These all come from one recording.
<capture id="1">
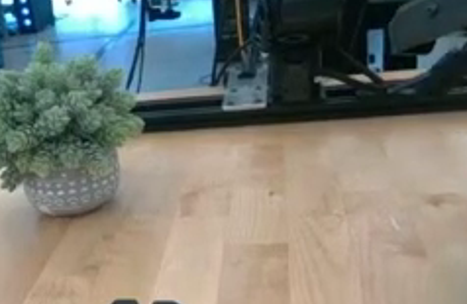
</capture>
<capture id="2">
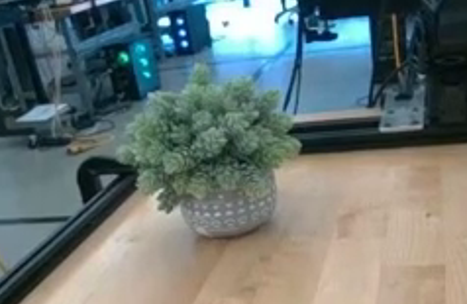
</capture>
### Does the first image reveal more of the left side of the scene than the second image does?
no

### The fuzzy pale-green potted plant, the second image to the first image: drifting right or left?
left

